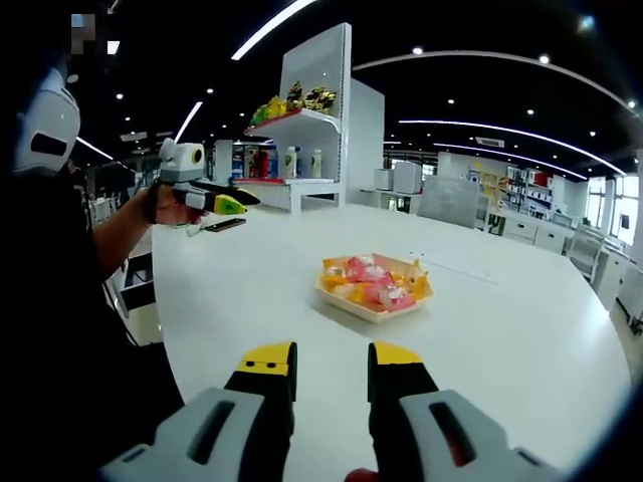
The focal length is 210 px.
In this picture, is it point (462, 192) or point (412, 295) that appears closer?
point (412, 295)

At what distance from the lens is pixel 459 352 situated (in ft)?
0.716

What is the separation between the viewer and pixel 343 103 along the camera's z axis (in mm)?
1063

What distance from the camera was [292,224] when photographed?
84.0cm

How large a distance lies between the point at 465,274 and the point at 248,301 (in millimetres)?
482

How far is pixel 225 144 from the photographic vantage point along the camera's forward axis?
578.7 centimetres

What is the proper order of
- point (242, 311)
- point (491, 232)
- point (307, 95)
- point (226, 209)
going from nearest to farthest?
point (226, 209)
point (242, 311)
point (307, 95)
point (491, 232)

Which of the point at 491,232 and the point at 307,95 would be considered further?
the point at 491,232

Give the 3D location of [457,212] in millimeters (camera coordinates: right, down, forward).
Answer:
(901, -209, 1313)

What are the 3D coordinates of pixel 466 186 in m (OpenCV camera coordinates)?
(0.970, -0.397, 1.259)

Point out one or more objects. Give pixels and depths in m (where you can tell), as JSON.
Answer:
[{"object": "marshmallows", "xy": [368, 271], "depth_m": 0.361}, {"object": "bare table", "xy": [522, 332]}]

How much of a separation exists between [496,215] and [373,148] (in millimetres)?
2201

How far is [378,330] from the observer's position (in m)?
0.277

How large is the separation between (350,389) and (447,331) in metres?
0.173

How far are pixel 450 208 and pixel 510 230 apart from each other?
1047 mm

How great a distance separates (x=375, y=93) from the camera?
3.005m

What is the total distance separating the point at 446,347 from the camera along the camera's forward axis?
231 millimetres

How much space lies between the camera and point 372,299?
29.9cm
